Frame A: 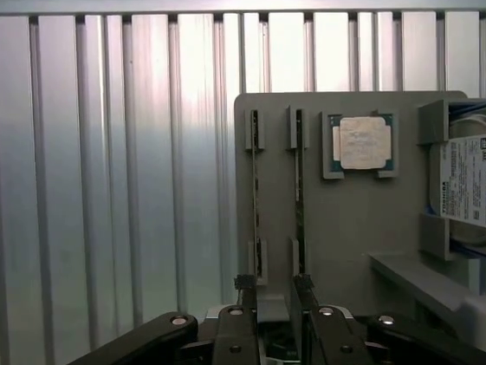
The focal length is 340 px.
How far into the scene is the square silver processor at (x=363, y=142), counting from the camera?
278 mm.
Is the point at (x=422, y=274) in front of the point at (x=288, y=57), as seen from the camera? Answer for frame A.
Yes.
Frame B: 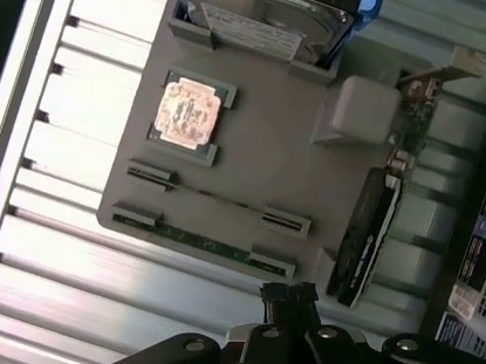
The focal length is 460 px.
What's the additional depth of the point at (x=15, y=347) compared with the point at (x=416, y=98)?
88 mm.
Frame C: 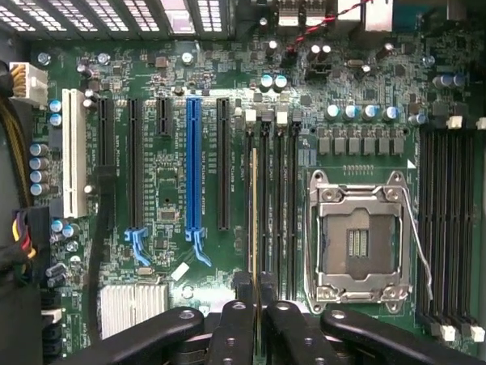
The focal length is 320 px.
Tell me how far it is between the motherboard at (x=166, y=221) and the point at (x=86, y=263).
65 mm.
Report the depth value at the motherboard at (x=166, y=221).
226 mm.
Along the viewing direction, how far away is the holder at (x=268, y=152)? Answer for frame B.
359 mm.
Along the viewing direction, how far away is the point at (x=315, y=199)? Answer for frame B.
360 mm.
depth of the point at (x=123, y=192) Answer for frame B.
367 mm.
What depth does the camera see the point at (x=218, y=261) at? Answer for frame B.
356 mm.
